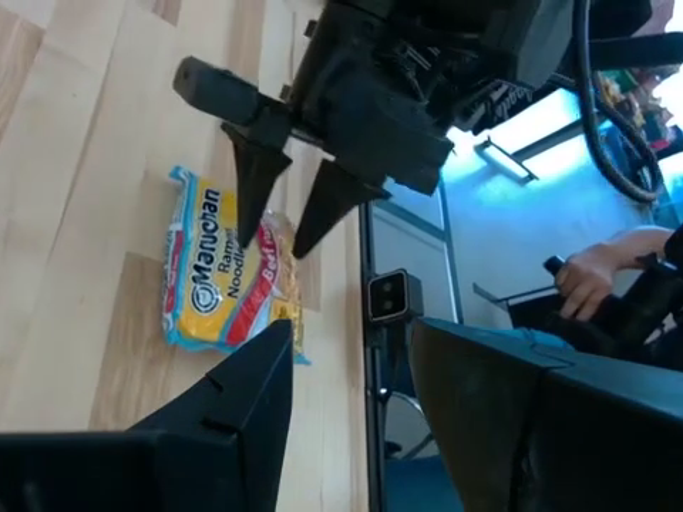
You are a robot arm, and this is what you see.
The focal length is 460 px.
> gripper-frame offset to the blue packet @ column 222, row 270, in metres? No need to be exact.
0.07 to the left, 0.06 down and 0.20 forward
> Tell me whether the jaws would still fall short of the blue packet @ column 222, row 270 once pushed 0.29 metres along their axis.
no
